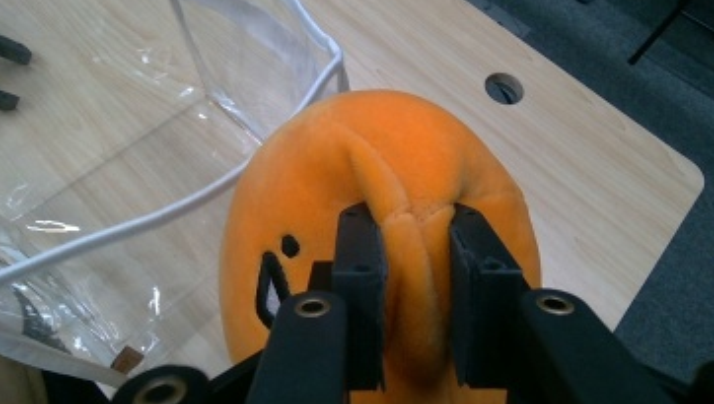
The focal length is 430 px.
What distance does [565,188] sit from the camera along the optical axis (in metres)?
0.47

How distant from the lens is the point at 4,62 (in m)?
0.47

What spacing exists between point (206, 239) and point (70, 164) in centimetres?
16.1

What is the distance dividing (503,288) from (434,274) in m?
0.02

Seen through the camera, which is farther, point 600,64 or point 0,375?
point 600,64

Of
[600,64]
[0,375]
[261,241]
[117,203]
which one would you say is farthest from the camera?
[600,64]

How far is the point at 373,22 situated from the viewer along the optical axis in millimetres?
545

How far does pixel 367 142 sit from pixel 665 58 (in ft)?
6.05

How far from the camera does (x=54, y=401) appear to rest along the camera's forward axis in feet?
1.24

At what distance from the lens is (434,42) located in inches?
21.31

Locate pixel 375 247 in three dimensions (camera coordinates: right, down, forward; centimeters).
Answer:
(0.4, 0.9, 8.3)

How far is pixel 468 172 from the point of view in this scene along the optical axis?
11.3cm

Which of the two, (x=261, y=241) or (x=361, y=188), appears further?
(x=261, y=241)

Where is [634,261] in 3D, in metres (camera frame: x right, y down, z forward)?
(0.292, 0.062, 0.439)

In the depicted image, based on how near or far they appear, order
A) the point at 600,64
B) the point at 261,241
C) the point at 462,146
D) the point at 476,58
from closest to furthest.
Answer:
1. the point at 462,146
2. the point at 261,241
3. the point at 476,58
4. the point at 600,64

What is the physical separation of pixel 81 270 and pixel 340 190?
374 mm

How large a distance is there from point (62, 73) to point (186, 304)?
301 mm

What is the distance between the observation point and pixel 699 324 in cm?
111.0

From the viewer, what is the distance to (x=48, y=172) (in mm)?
427

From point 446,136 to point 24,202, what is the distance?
1.482 ft

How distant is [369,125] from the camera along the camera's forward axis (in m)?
0.11

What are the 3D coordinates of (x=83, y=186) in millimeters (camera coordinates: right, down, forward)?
(-266, -15, 423)

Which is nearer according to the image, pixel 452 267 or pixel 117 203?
pixel 452 267
